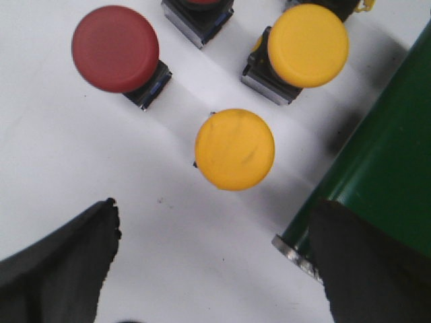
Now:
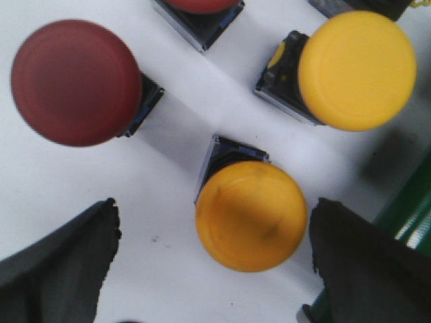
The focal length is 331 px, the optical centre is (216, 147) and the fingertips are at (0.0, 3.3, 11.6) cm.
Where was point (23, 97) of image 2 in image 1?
[80, 55]
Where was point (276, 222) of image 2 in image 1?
[252, 151]
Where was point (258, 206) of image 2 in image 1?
[239, 139]
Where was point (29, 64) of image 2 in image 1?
[85, 33]
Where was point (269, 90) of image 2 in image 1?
[251, 71]
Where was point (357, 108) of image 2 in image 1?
[308, 69]
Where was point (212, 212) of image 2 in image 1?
[206, 143]
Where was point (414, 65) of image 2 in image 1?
[346, 41]
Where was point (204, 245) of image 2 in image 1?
[201, 167]
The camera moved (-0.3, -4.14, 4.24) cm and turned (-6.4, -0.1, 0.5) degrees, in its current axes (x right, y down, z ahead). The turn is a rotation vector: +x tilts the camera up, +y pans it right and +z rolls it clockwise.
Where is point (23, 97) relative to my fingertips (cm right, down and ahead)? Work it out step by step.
Match in image 1: (80, 55)
Lens distortion: small
Without the rotation = (80, 55) rotated by (6.4, 0.1, -0.5) degrees = (74, 15)
Shift in y = 15 - 97 = -82 px
Pixels from centre = 15 - 147 = -132 px
Depth = (focal length · move down - pixels from centre · move ahead) / shift = (331 · (-4.14) - (-132) · 4.24) / (-82) = (-1370.34 - (-559.68)) / (-82) = -810.66 / (-82) = 9.9 cm
Right of the camera = (x - centre x) · depth / focal length = (23 - 216) · 9.9 / 331 = -5.8 cm
Down from the camera = (y - centre y) · depth / focal length = (97 - 147) · 9.9 / 331 = -1.5 cm
From the fingertips = (right, down, depth) - fingertips = (-5.8, -1.5, 9.9) - (0.0, 3.3, 11.6) = (-5.8, -4.8, -1.7) cm
If I closed now, would that point be between the fingertips? no
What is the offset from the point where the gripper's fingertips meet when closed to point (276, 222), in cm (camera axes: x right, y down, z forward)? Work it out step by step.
Match in image 1: (252, 151)
Lens distortion: small
Without the rotation = (252, 151) rotated by (6.4, 0.1, -0.5) degrees = (253, 114)
Shift in y = 114 - 222 = -108 px
Pixels from centre = 114 - 147 = -33 px
Depth = (focal length · move down - pixels from centre · move ahead) / shift = (331 · (-4.14) - (-33) · 4.24) / (-108) = (-1370.34 - (-139.92)) / (-108) = -1230.42 / (-108) = 11.4 cm
Right of the camera = (x - centre x) · depth / focal length = (276 - 216) · 11.4 / 331 = 2.1 cm
Down from the camera = (y - centre y) · depth / focal length = (222 - 147) · 11.4 / 331 = 2.6 cm
From the fingertips = (right, down, depth) - fingertips = (2.1, 2.6, 11.4) - (0.0, 3.3, 11.6) = (2.1, -0.7, -0.2) cm
If I closed now, would that point be between the fingertips? maybe
